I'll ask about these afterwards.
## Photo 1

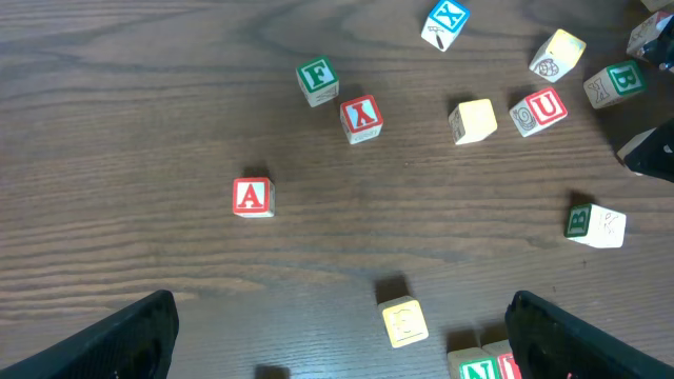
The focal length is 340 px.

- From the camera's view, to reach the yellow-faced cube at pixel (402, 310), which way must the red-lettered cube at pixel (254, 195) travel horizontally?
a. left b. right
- b
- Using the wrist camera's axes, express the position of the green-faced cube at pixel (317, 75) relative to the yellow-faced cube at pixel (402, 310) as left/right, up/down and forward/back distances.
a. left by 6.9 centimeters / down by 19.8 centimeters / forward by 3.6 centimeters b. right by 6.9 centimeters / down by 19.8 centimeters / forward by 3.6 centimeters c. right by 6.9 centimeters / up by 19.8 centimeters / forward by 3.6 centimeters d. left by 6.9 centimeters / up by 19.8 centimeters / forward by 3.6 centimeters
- d
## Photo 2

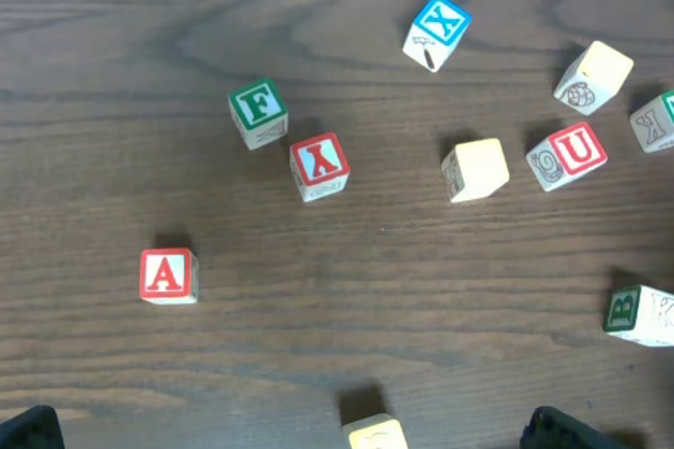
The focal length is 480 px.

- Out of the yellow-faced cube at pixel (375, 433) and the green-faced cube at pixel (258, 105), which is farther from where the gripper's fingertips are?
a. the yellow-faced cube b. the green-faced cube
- b
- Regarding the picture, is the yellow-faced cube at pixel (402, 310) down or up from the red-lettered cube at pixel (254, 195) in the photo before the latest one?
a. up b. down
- b
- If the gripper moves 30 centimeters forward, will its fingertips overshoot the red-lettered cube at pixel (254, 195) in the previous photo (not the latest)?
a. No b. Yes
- b
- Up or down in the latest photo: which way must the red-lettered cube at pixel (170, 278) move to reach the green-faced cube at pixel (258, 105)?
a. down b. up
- b
